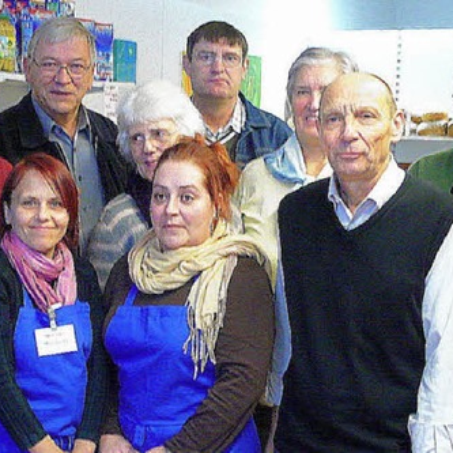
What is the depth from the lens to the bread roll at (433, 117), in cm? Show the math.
Edge pixels: (421, 118), (447, 114)
Physical size across the view: about 18.7 cm
Apparent size = sqrt((447 - 421)^2 + (118 - 114)^2) = 26 px
Focal length: about 920 px
Distance from the camera = focal length * physical size / apparent size = 920 * 18.7 / 26 = 661.7 cm
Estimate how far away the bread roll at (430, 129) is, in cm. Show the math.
Edge pixels: (417, 128), (447, 128)
Physical size across the view: about 20.6 cm
Apparent size = 447 - 417 = 30 px
Distance from the camera = focal length * physical size / apparent size = 920 * 20.6 / 30 = 631.7 cm
